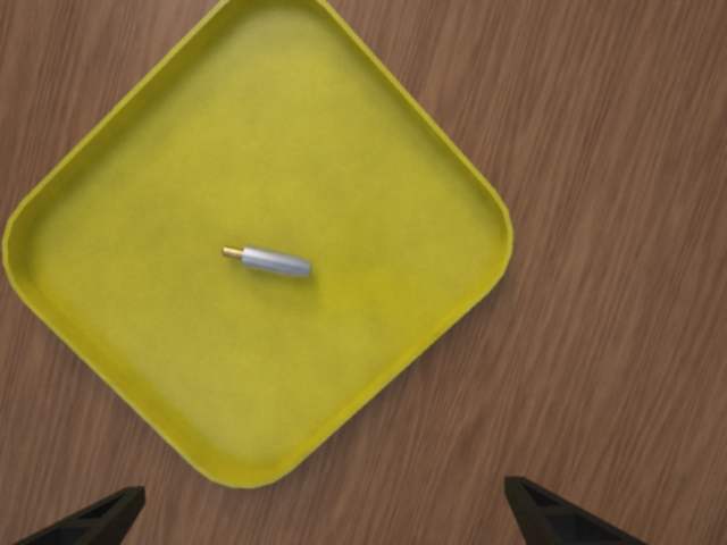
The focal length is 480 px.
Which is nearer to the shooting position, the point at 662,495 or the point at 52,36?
the point at 52,36

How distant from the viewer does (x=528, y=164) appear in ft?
0.781

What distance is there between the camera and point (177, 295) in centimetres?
24.1

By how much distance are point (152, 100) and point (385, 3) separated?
0.120 m

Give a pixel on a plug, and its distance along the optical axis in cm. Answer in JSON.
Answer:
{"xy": [269, 260], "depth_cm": 22.8}

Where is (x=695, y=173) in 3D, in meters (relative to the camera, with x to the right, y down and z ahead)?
(0.165, -0.049, 0.239)

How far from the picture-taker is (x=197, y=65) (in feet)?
0.752

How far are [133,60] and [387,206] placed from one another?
0.462 ft

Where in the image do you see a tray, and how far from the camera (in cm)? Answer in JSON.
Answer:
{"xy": [272, 175], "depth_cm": 23.5}

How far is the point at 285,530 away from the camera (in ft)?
0.845

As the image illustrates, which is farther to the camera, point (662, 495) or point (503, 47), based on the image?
point (662, 495)

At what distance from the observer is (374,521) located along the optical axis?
25.7 cm

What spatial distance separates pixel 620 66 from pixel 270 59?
16.9cm

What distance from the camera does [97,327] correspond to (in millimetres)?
242

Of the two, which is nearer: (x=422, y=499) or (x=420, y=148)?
(x=420, y=148)

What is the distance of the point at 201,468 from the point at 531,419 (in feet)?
0.555

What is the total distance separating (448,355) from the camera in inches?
9.76

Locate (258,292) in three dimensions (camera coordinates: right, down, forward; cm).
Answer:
(-5.3, 1.0, 24.1)

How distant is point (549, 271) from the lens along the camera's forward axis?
244 mm
